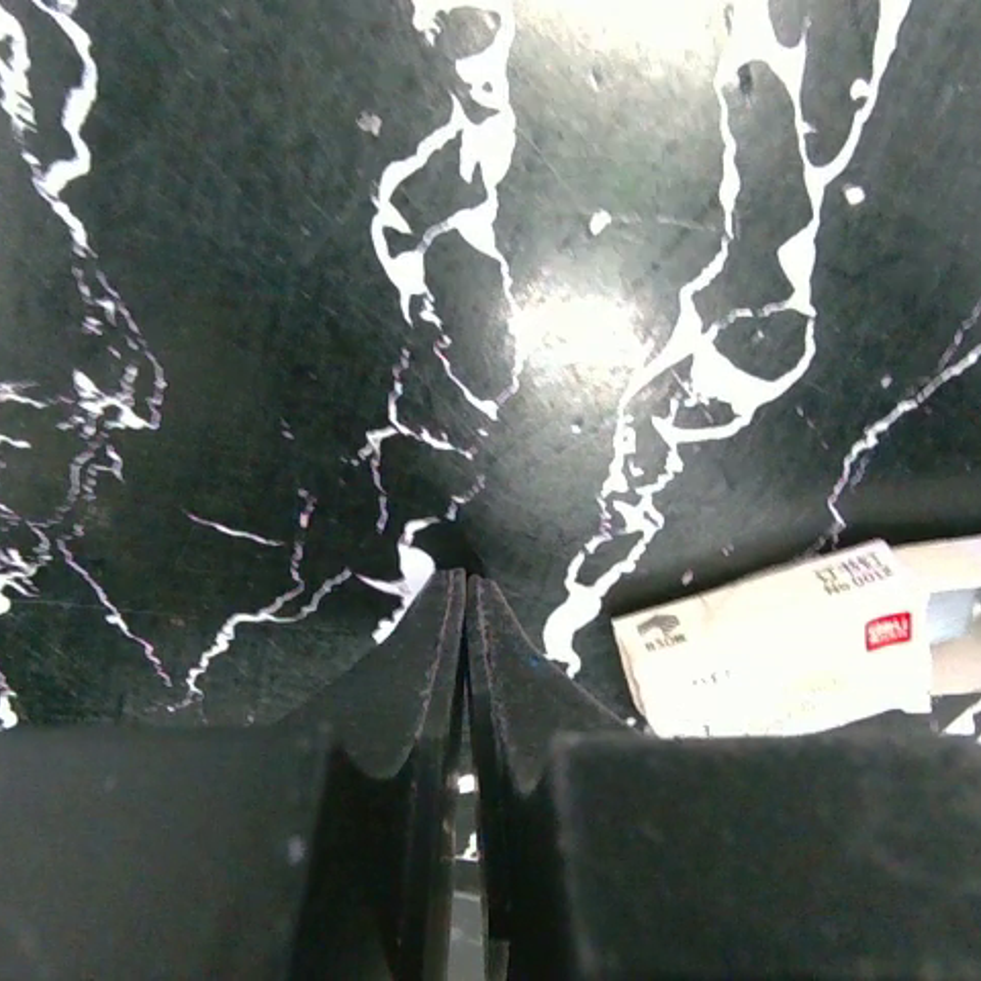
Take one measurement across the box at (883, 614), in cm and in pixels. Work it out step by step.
Real size: about 3.3 cm
Endpoints: (872, 542), (899, 709)
Apparent size = sqrt((899 - 872)^2 + (709 - 542)^2) = 169 px
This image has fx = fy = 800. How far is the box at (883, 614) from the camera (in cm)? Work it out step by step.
Distance = focal length * real size / apparent size = 800 * 3.3 / 169 = 15.6 cm
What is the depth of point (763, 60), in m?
0.109
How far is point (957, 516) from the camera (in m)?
0.154
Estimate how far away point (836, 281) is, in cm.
12.7
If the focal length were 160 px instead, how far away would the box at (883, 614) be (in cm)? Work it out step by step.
Distance = focal length * real size / apparent size = 160 * 3.3 / 169 = 3.1 cm
